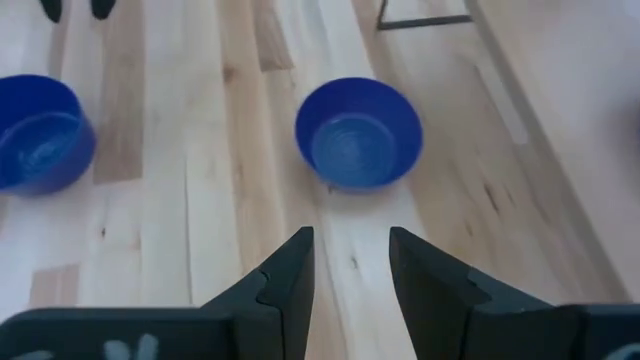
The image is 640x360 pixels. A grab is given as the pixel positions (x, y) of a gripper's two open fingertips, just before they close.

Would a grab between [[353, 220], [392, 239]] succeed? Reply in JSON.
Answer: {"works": false, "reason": "misses"}

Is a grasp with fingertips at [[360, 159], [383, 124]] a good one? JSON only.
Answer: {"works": false, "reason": "misses"}

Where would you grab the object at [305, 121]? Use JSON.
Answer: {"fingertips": [[388, 152], [423, 163]]}

